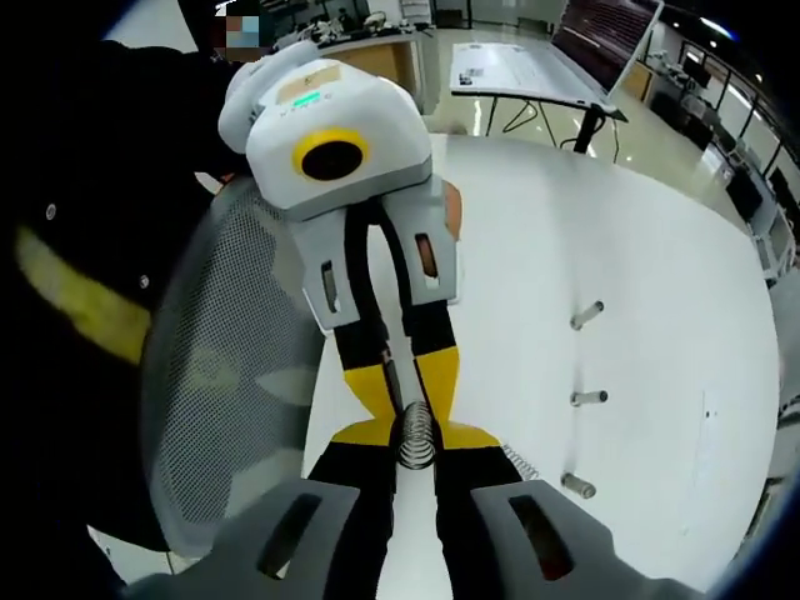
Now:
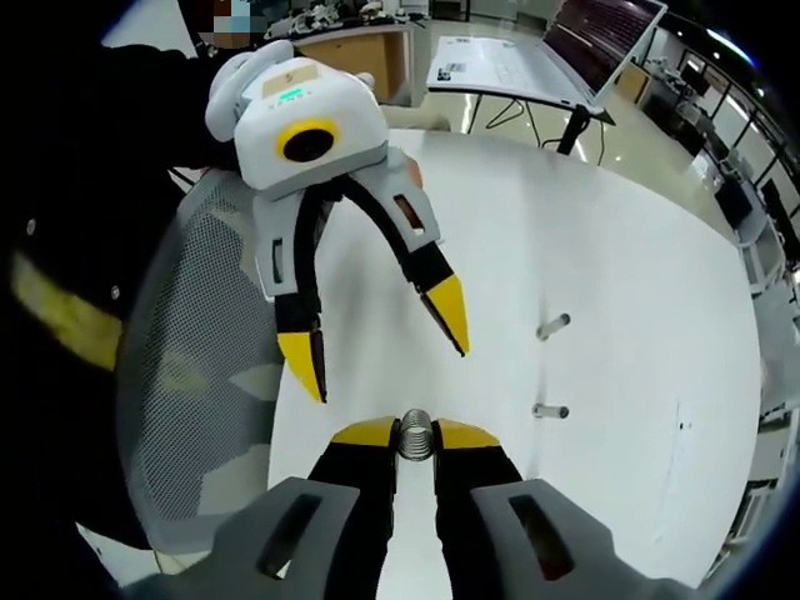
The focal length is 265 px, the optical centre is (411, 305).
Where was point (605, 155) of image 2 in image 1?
[620, 153]
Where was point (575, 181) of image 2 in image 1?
[594, 179]
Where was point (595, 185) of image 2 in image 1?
[614, 182]
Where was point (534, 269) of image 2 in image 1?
[563, 263]
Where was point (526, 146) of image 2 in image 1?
[545, 147]
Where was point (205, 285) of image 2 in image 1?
[240, 282]
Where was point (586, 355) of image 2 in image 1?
[617, 344]
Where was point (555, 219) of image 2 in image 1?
[579, 215]
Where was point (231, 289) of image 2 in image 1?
[267, 286]
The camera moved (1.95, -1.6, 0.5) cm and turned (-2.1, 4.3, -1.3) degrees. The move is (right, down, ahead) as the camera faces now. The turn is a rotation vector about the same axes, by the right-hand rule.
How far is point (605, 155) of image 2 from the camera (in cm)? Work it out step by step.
Same point in image 1: (620, 153)
Lens distortion: too large to triangulate
Depth ≈ 154.2 cm
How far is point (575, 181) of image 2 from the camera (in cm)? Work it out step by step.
Same point in image 1: (594, 179)
Lens distortion: too large to triangulate
Depth ≈ 36.3 cm
